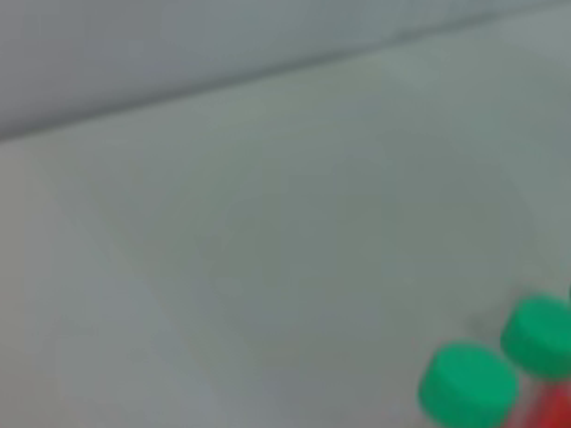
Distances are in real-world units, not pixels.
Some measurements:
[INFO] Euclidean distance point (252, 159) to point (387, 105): 11.4 cm
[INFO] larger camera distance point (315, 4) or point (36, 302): point (315, 4)
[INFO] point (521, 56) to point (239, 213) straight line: 30.5 cm
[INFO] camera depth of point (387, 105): 60.2 cm
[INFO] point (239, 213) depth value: 48.0 cm
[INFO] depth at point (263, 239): 46.9 cm
